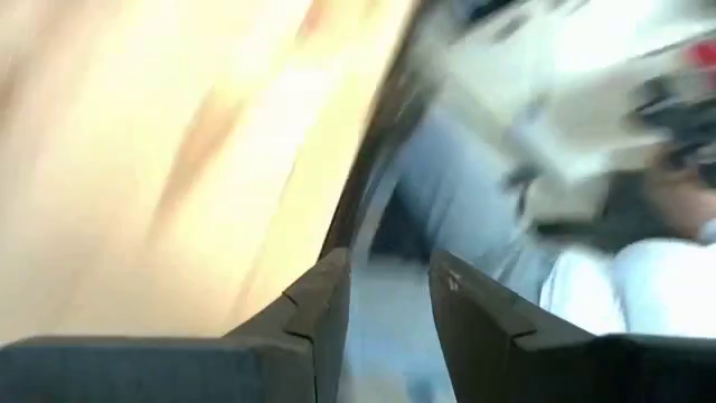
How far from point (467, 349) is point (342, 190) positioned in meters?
0.252

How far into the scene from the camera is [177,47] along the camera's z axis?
0.251m

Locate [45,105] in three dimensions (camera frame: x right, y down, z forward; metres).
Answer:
(-0.182, -0.057, 0.207)

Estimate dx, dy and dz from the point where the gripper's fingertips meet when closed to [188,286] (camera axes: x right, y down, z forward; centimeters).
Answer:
(-12.7, 3.6, 13.5)

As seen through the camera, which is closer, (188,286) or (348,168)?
(188,286)

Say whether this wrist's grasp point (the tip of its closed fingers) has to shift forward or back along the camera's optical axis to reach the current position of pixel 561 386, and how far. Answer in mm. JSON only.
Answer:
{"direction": "back", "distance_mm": 62}

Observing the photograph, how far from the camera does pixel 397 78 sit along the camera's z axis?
371mm

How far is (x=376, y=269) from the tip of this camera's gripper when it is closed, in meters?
0.234

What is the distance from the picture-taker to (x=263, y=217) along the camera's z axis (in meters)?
0.279

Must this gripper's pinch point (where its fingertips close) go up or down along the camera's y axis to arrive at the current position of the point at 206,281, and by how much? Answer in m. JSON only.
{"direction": "down", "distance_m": 0.035}

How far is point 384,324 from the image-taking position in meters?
0.340

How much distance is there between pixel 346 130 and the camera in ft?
1.085

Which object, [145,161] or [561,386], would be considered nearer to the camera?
[561,386]

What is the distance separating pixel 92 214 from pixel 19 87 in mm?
79

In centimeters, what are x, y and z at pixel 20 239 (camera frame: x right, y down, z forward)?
(-18.7, 1.9, 19.7)

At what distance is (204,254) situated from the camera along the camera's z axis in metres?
0.252

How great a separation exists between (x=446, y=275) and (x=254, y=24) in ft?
0.908

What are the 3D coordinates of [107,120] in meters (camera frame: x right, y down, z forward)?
(-0.158, -0.052, 0.224)

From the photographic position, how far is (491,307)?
2.72 inches

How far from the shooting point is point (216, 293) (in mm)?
255

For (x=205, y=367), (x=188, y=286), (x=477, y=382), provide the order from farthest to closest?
1. (x=188, y=286)
2. (x=477, y=382)
3. (x=205, y=367)

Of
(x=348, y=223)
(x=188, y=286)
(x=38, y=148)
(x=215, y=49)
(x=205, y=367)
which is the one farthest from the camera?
(x=348, y=223)

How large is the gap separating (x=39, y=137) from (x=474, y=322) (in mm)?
253

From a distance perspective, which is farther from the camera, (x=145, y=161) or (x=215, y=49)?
(x=215, y=49)

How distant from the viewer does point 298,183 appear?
0.298m

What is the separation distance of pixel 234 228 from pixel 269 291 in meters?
0.055

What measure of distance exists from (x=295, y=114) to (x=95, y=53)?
0.138m
